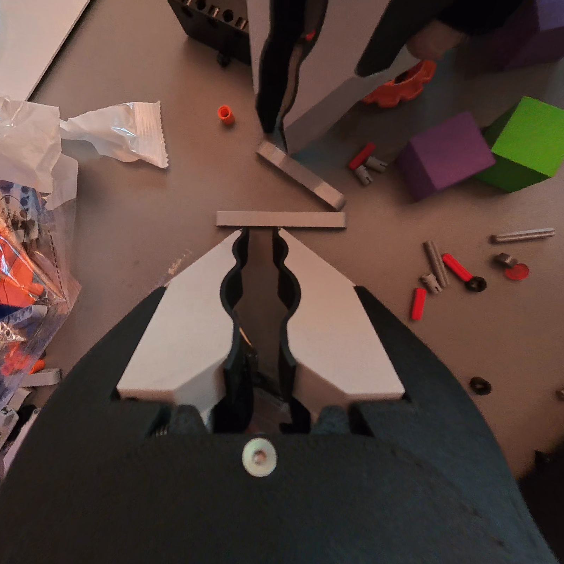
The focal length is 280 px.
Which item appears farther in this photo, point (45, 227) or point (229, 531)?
point (45, 227)

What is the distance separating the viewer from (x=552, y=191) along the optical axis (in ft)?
0.457

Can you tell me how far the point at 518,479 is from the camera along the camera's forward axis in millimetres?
150

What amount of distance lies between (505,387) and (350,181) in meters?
0.125

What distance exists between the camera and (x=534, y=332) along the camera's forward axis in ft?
0.476

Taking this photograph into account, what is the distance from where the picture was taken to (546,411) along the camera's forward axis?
0.147 metres

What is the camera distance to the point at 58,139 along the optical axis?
0.409 ft

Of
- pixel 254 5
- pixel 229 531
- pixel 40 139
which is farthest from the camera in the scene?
pixel 40 139

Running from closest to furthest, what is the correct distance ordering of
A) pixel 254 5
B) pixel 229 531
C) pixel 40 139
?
pixel 229 531, pixel 254 5, pixel 40 139

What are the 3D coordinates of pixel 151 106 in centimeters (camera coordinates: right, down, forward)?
(-7.8, -10.5, 15.5)

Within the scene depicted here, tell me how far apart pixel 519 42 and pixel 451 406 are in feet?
0.515

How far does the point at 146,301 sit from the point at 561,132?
168mm

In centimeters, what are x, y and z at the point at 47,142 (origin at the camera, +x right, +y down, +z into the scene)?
(-11.4, -6.8, 12.4)

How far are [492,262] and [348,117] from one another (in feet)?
0.336

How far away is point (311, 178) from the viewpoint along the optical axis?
5.79 inches

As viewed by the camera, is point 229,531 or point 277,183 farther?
point 277,183

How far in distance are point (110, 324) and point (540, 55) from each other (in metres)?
0.261

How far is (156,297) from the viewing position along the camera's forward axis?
0.288 ft

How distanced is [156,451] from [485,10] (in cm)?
13.1

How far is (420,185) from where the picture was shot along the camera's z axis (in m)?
0.133

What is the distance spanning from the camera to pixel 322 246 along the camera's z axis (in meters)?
0.153

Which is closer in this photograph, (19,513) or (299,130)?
(19,513)

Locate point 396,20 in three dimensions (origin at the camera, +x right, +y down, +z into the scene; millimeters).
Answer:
(28, -66, 68)
